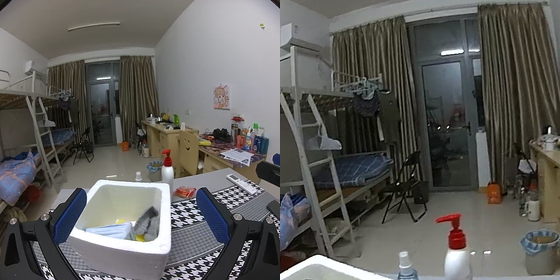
Based on this photo, what's the distance between the surface at (523, 37) and the surface at (455, 145)?
(A) 2.9 metres (B) 1.9 metres (C) 1.2 metres (D) 4.5 metres
B
Of the two, the surface at (448, 17) and the surface at (339, 246), which one is farther back?
(A) the surface at (448, 17) (B) the surface at (339, 246)
A
Checking: how far is the surface at (437, 23) from my camera right now?
(A) 16.6 metres (B) 34.0 metres (C) 8.1 metres (D) 4.0 metres
D
What's the z-distance of the surface at (319, 167) from the camera?
(A) 3.5 metres (B) 0.7 metres (C) 1.2 metres (D) 2.1 metres
A
